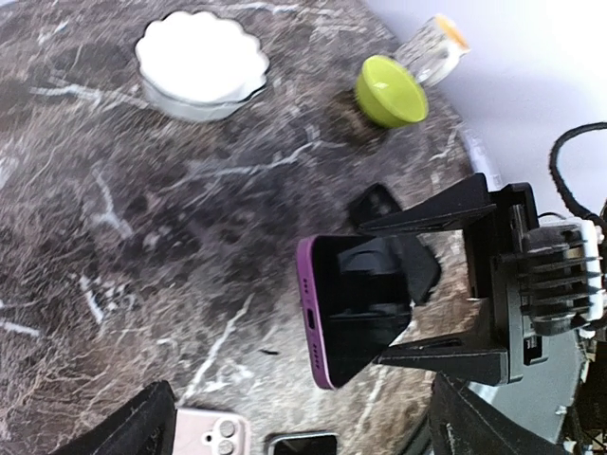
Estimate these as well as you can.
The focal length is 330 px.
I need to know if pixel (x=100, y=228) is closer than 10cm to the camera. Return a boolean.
false
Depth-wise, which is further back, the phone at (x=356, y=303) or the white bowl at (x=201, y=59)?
That's the white bowl.
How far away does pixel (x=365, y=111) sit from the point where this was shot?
Roughly 41.6cm from the viewpoint.
